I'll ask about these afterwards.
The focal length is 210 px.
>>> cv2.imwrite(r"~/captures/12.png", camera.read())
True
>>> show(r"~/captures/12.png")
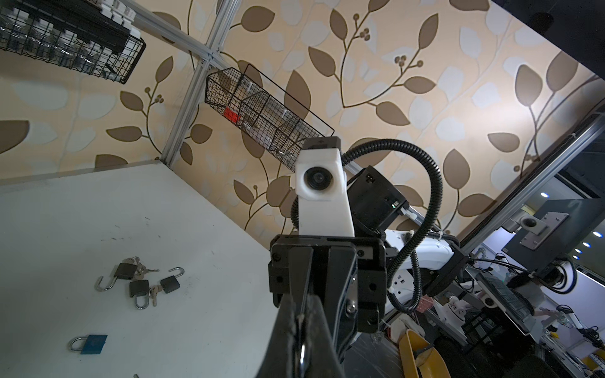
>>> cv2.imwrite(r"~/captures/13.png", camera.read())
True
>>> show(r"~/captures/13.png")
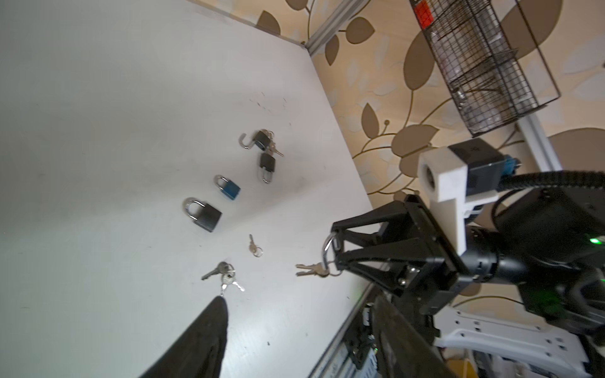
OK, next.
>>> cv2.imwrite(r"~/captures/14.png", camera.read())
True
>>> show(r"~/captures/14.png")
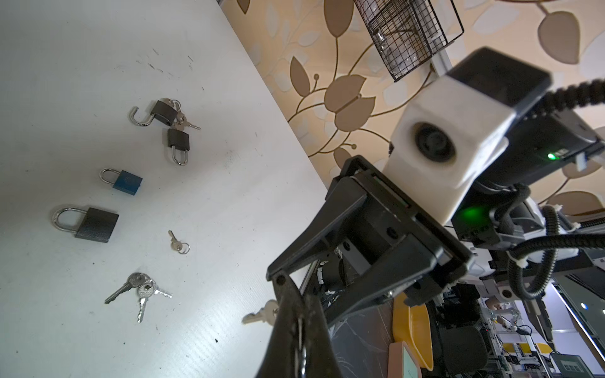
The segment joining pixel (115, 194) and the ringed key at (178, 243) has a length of 10 cm.
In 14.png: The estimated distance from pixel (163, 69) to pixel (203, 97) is 8 cm.
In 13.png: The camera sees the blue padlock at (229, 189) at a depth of 35 cm.
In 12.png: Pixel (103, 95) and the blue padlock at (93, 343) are 52 cm apart.
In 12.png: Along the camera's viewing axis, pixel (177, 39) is 59 cm out.
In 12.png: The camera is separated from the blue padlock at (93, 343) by 33 cm.
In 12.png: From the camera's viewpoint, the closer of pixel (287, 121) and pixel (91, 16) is pixel (91, 16).
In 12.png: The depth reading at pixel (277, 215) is 82 cm.
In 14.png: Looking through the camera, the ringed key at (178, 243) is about 30 cm away.
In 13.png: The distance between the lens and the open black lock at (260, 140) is 43 cm.
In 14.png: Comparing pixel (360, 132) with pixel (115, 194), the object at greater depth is pixel (360, 132).
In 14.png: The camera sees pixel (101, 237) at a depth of 24 cm.
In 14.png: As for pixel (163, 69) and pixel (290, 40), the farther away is pixel (290, 40).
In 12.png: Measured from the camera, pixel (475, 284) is 70 cm away.
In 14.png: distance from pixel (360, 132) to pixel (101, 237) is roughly 63 cm
